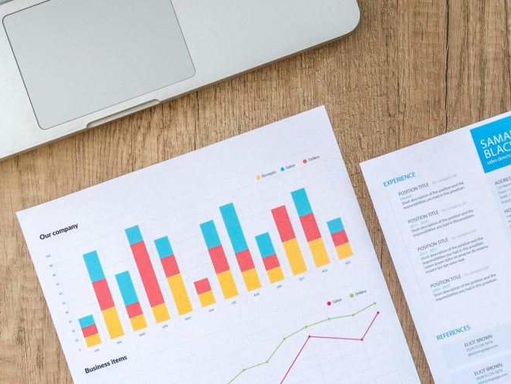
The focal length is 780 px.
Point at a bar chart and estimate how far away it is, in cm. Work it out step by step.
Pixel: (218, 264)
Edge pixels: (82, 327), (341, 225)
Size in pixels = sqrt((341 - 82)^2 + (327 - 225)^2) = 278 px
Actual size: about 18.0 cm
Depth = focal length * actual size / size in pixels = 780 * 18.0 / 278 = 50.5 cm
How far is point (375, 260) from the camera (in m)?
0.50
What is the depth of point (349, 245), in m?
0.50
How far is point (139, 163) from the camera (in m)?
0.50
